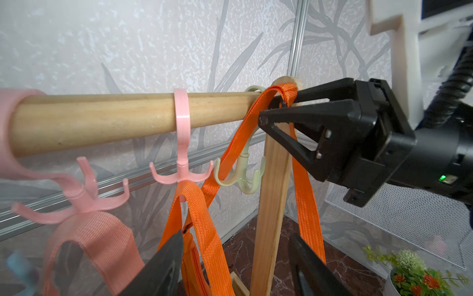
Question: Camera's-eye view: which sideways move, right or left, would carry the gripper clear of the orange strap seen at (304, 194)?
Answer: left

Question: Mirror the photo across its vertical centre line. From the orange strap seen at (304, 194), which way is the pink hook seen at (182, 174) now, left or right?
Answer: right

